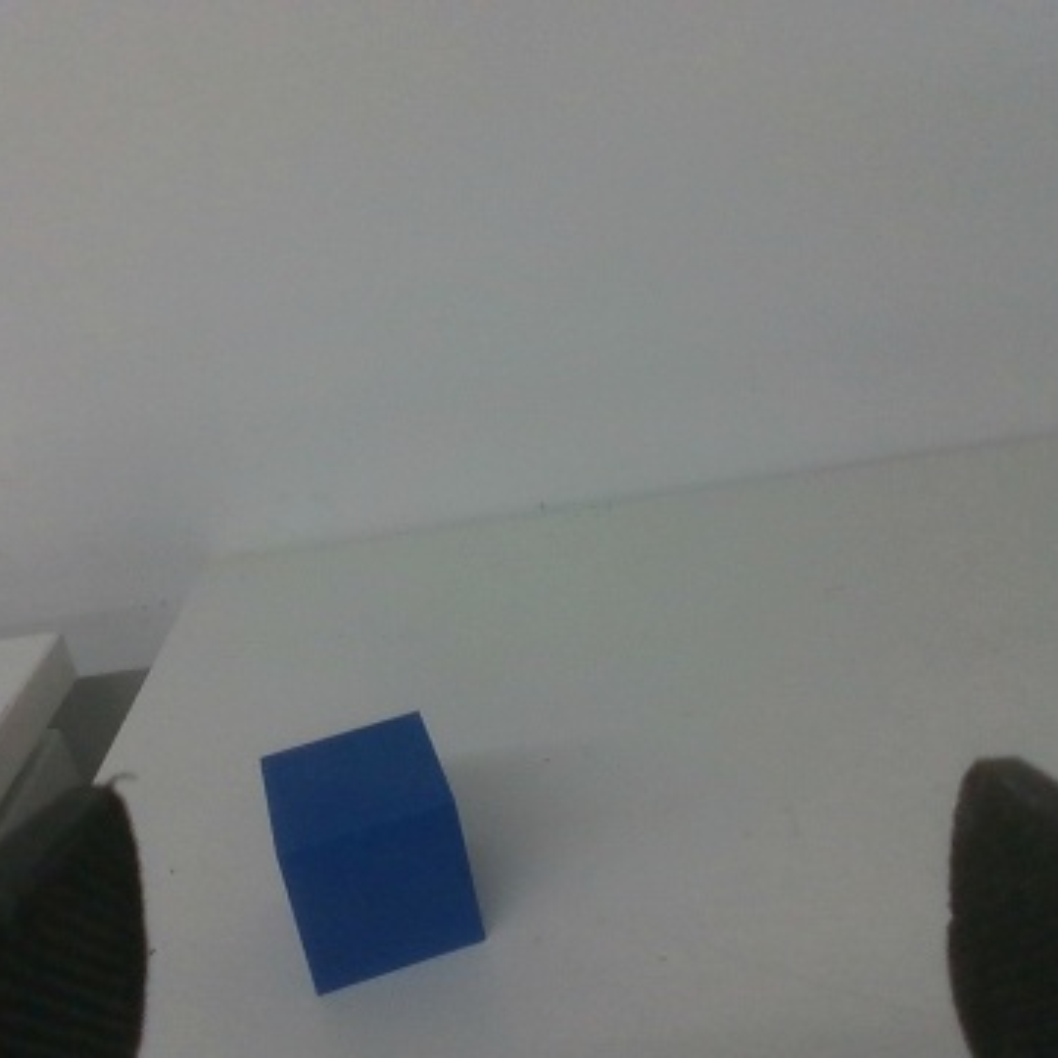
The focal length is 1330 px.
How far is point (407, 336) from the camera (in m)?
0.61
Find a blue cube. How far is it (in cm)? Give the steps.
Position in the image: (371, 847)
Edge pixels: (338, 736), (406, 964)
Size in pixels = sqrt((406 - 338)^2 + (964 - 736)^2) = 238 px
Physical size: about 6.8 cm
Distance = focal length * physical size / size in pixels = 1330 * 6.8 / 238 = 38.0 cm
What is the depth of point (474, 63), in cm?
55.8
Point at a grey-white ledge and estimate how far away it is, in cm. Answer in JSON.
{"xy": [7, 777], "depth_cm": 55.3}
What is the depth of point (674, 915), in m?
0.38
